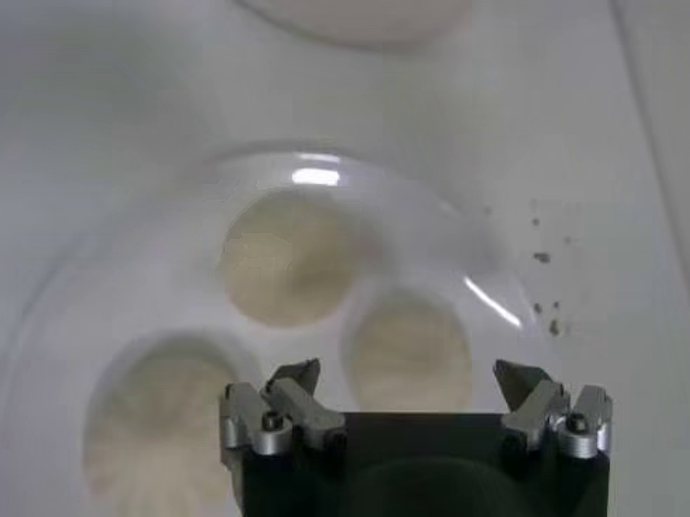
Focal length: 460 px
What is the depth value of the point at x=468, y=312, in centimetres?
30.0 cm
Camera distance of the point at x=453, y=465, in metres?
0.131 m
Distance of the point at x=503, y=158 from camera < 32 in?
yes
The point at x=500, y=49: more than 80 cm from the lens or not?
no
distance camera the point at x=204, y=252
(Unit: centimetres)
27.8 cm
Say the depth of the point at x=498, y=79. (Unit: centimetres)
34.6 cm
